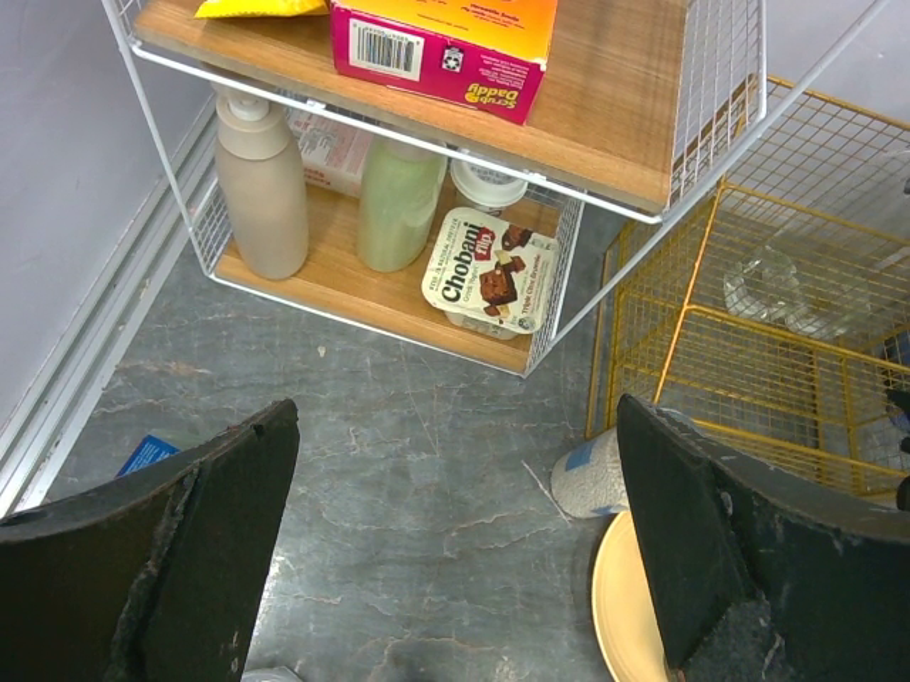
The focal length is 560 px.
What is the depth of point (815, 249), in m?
0.665
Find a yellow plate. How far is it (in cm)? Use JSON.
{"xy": [620, 596], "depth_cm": 45.5}
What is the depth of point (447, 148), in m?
0.297
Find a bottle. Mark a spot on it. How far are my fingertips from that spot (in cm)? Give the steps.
Where the fingertips would meet: pixel (454, 415), depth ≈ 14.9 cm
Bottle: pixel (258, 157), depth ≈ 36.9 cm
Ahead = object depth − fingertip depth = 36.9 − 14.9 = 22.0 cm
Right of the fingertips ≈ -13.5 cm
Down from the fingertips ≈ -14.3 cm
Distance = √(ahead² + right² + down²) = √(22.0² + (-13.5)² + (-14.3)²) = 29.5 cm
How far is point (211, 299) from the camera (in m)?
0.486
